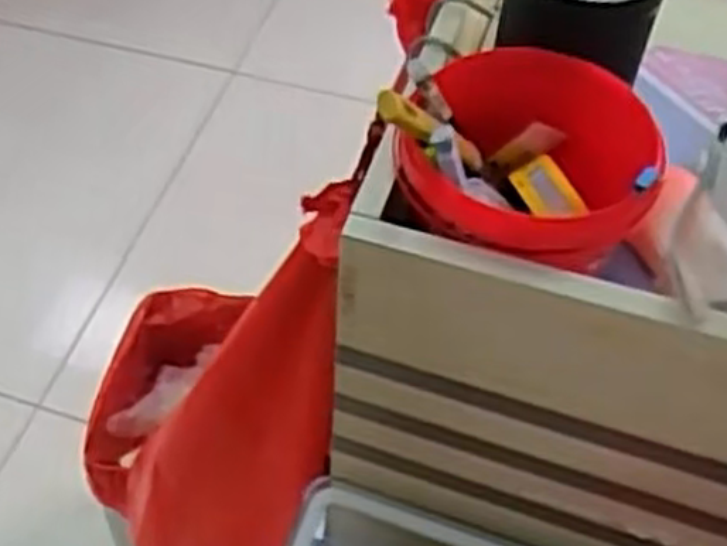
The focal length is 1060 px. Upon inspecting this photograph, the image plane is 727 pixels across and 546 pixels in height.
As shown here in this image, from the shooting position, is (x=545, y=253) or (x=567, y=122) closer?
(x=545, y=253)

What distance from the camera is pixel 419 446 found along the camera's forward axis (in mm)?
696

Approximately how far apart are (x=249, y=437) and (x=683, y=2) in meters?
0.467

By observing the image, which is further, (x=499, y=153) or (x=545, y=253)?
(x=499, y=153)

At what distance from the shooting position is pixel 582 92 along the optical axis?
0.612 metres

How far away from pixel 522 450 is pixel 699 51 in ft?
1.117

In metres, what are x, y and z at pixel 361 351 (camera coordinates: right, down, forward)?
(-0.003, 0.045, 0.635)

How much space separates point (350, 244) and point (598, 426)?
17.2 cm

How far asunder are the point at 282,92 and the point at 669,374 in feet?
5.113

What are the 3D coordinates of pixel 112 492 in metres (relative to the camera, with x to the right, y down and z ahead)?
(-0.262, 0.227, 1.097)

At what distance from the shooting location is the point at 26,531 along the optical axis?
143.8cm

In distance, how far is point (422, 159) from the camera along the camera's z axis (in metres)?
0.561

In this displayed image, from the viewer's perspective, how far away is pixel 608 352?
0.564 m

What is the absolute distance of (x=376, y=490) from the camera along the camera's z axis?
2.415 ft

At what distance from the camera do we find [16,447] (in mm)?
1487

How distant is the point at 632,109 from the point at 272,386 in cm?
33.9

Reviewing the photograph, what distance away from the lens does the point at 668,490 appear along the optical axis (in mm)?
639

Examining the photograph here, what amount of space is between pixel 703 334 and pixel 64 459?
44.85 inches

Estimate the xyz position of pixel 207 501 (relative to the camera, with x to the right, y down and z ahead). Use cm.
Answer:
(-12.9, 18.4, 87.0)

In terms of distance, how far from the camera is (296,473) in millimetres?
819
